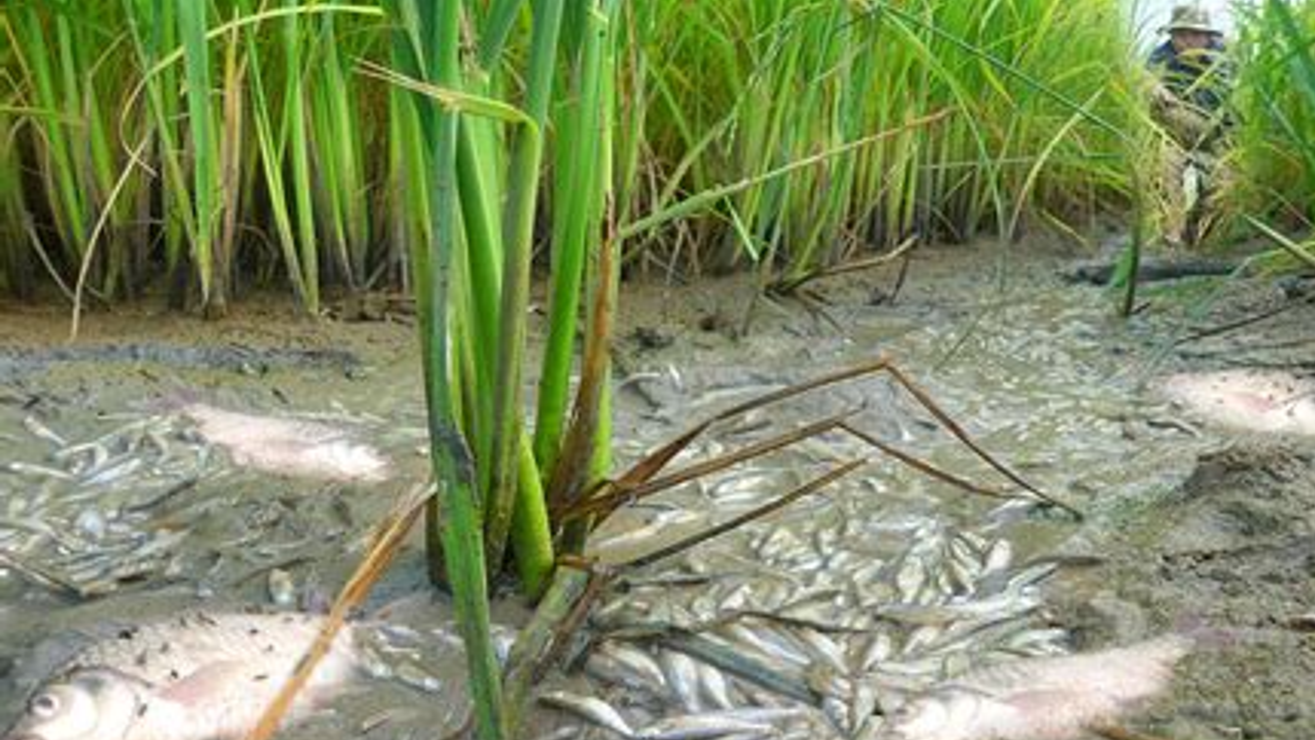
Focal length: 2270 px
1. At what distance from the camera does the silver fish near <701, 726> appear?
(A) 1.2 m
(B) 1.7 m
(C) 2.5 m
(B) 1.7 m
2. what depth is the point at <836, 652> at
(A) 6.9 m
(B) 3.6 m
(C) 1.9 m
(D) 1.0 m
(C) 1.9 m
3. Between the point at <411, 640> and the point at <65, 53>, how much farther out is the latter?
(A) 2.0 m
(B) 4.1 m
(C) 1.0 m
(C) 1.0 m
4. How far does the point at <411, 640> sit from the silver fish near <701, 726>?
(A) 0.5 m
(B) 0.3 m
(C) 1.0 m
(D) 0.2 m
(B) 0.3 m
